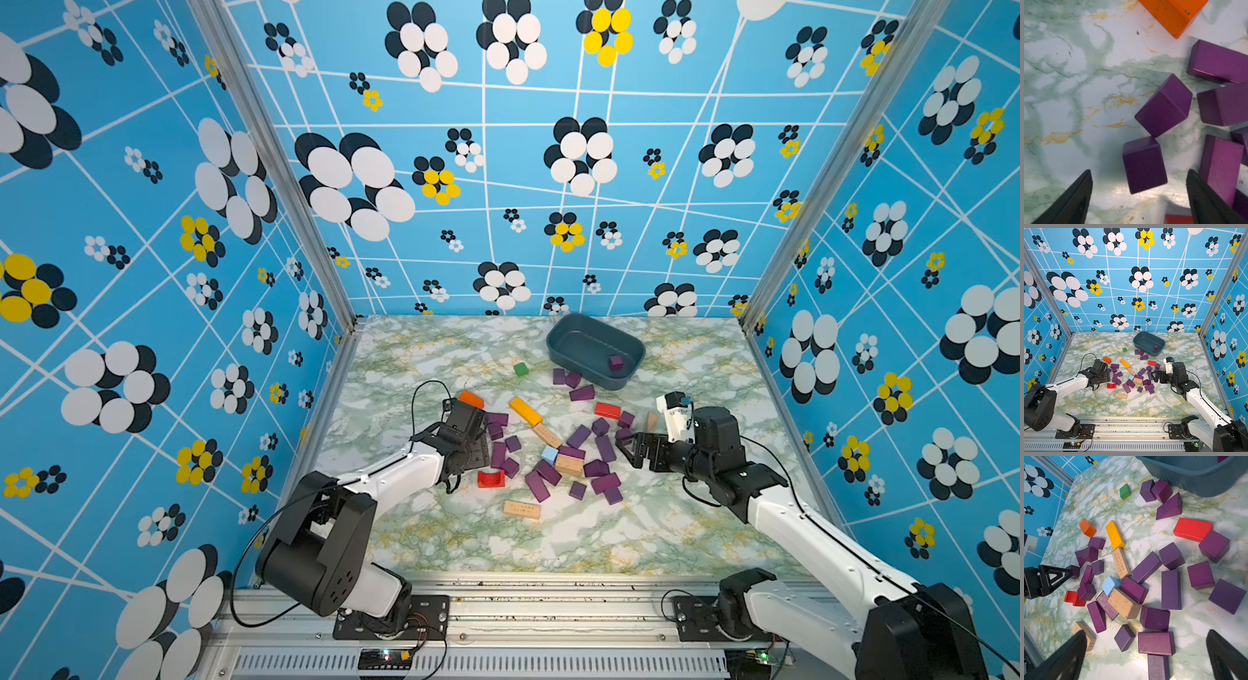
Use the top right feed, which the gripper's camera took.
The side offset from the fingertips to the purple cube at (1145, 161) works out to 0.7 cm right.
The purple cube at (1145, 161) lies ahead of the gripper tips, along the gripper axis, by 0.5 cm.
